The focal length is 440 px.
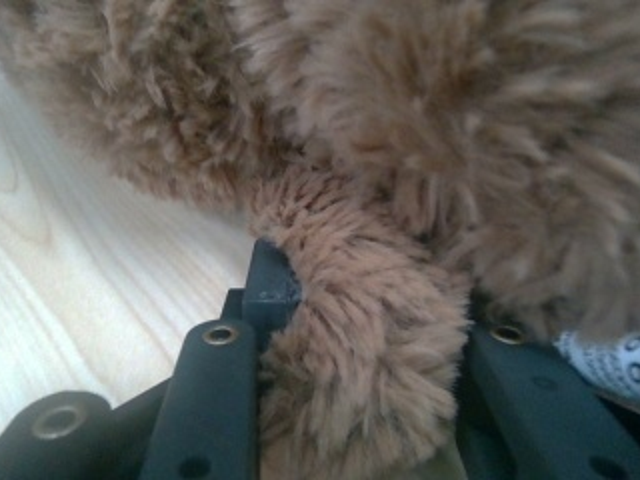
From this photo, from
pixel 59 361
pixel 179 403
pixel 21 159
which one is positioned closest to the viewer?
pixel 179 403

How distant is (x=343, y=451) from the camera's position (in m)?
0.07

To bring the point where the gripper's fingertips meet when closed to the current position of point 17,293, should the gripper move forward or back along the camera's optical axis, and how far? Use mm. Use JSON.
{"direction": "forward", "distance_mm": 29}

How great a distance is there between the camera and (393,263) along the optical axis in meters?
0.08

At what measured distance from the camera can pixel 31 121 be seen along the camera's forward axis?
0.652 feet

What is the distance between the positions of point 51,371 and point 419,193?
117mm

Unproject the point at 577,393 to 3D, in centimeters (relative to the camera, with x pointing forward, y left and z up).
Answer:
(5.9, -3.4, -2.0)

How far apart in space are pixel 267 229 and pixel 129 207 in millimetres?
86

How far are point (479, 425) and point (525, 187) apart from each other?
1.44 inches

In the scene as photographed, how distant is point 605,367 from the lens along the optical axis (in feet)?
0.21

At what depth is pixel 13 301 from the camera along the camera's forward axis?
140 mm

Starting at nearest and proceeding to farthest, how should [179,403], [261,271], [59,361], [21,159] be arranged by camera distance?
1. [179,403]
2. [261,271]
3. [59,361]
4. [21,159]

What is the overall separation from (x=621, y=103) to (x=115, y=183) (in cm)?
15.9

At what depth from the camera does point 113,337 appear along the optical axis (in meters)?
0.13

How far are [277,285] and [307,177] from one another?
0.02 m

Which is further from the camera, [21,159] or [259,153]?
[21,159]

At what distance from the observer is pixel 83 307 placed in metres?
0.13

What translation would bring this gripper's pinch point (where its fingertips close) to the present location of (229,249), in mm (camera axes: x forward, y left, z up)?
(23, 32, 4)

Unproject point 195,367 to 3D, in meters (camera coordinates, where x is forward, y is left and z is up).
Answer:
(0.063, 0.019, -0.019)

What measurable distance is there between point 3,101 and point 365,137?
0.23m

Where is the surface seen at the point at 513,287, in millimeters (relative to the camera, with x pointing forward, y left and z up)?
(72, -31, -8)

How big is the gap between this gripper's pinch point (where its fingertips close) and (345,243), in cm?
3.3

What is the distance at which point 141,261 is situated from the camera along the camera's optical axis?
139 mm

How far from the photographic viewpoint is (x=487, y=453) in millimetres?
65

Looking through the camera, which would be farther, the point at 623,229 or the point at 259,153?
the point at 259,153

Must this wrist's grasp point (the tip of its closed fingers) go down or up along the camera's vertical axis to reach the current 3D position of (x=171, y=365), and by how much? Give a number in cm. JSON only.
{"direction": "down", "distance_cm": 2.8}

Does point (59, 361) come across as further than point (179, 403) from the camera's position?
Yes
